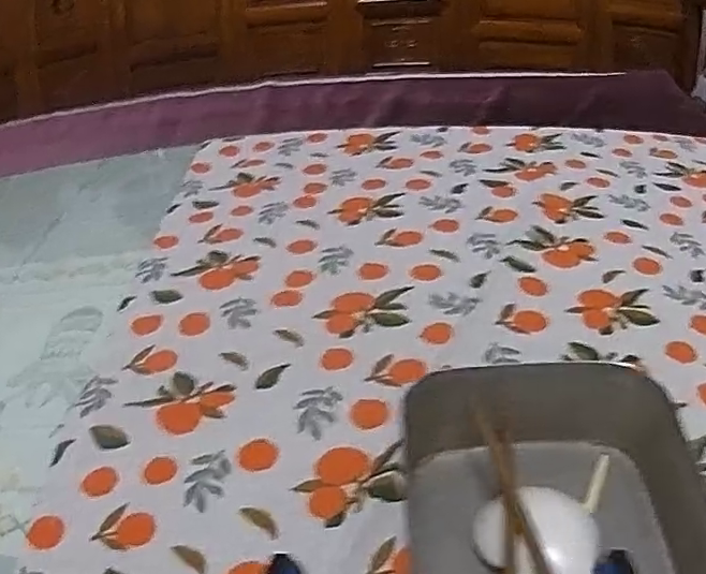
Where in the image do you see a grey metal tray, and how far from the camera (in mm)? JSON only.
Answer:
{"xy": [679, 467], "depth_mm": 251}

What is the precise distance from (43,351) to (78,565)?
0.19 metres

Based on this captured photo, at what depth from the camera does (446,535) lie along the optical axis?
0.28m

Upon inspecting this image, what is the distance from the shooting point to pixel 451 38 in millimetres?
1225

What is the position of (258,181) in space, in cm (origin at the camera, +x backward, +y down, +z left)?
(-59.8, -9.7, 8.8)

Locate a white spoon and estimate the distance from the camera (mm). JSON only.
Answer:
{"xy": [545, 531], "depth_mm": 248}

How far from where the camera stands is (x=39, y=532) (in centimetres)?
29.7

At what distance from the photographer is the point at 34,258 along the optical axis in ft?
1.78

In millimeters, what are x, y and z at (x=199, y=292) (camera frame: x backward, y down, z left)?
(-459, 2, 109)

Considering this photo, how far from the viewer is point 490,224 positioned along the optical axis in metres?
0.51

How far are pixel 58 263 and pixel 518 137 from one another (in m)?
0.45

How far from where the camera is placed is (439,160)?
613 millimetres

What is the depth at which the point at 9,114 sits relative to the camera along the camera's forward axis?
1.34 m

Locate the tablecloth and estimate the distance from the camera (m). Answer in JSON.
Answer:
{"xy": [561, 252], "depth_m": 0.467}

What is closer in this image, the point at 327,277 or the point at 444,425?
the point at 444,425

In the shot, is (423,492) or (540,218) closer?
(423,492)

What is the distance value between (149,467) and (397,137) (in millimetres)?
439

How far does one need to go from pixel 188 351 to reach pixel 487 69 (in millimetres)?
1018

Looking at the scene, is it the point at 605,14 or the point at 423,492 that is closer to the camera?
the point at 423,492

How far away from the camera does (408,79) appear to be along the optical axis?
3.852 ft
